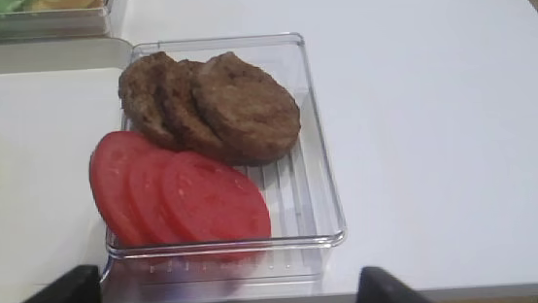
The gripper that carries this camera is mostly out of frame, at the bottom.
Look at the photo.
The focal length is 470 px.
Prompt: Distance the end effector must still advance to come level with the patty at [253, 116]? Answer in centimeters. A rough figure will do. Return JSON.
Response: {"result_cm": 22}

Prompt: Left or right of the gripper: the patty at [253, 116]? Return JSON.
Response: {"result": "right"}

